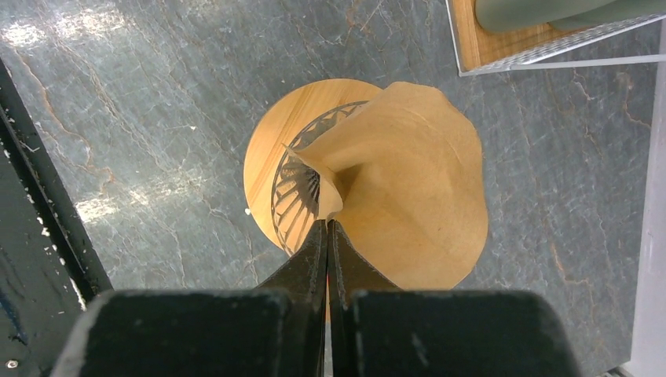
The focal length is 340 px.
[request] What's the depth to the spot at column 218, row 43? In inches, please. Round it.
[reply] 12
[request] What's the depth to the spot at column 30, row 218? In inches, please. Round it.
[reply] 12
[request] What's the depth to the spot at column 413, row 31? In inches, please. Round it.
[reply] 14
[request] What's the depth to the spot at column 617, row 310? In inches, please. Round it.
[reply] 22
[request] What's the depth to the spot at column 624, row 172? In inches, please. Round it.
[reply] 19
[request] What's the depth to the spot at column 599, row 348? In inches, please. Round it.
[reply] 22
